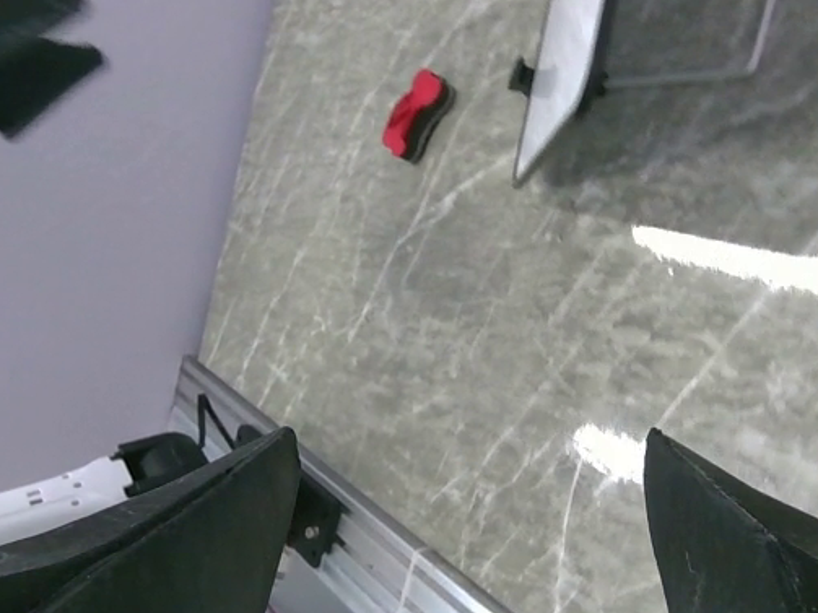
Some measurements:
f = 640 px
The red-and-black eraser within 40 inches of the fingers' ends? (yes/no)
Answer:
yes
